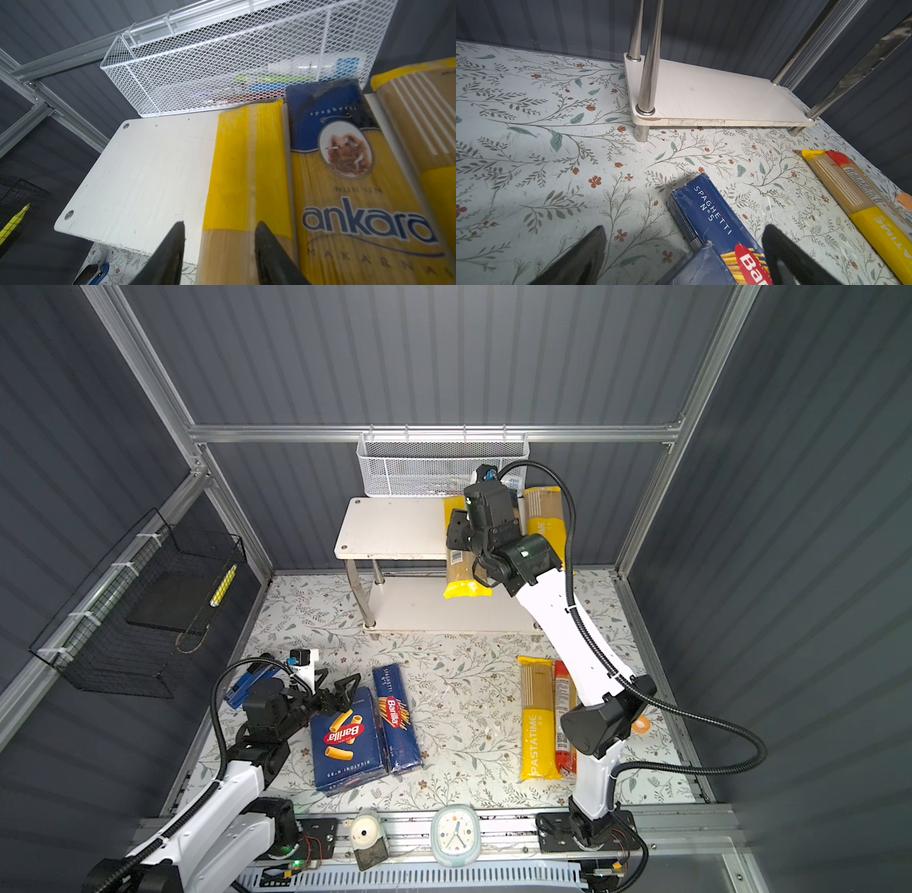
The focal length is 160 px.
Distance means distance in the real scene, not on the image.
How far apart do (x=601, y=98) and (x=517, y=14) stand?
256 mm

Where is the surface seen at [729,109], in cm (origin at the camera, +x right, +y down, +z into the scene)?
(9.6, -6.5, 33.9)

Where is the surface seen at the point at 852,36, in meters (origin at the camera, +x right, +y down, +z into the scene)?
(0.645, -0.378, 0.613)

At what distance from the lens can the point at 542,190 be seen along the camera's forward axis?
7.90 inches

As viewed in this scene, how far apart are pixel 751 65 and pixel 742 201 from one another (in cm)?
57.4

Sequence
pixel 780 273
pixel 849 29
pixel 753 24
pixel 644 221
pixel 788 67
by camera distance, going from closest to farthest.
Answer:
pixel 780 273 → pixel 644 221 → pixel 788 67 → pixel 753 24 → pixel 849 29

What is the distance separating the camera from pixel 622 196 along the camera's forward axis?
227mm

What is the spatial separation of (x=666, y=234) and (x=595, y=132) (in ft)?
0.641

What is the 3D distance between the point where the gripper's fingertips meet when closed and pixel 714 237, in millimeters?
118

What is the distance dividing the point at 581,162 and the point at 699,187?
17.7 centimetres

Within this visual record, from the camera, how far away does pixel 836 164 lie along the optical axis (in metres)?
0.415

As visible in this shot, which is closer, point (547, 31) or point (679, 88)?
point (679, 88)

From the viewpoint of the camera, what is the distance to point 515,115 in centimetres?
25.1

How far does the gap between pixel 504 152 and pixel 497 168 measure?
23 millimetres

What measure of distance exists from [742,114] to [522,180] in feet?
1.219

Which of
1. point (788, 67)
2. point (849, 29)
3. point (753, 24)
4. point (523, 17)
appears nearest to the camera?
point (523, 17)

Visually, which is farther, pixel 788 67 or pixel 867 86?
pixel 867 86

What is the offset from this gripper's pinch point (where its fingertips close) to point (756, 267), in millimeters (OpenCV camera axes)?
(82, 83, 89)

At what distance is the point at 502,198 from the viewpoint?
18.4cm

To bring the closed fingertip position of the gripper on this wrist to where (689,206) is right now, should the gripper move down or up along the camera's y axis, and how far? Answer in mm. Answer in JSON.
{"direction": "down", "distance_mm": 27}

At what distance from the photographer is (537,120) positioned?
0.258 m

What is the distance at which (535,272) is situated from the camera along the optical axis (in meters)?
0.156

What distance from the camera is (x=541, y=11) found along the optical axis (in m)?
0.354

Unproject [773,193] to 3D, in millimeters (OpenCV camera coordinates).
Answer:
(177, 95, 319)

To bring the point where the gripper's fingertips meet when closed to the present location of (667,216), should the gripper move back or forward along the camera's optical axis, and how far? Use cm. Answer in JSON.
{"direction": "forward", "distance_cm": 13.5}

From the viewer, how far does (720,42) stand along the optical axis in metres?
0.545

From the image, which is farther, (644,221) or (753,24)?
(753,24)
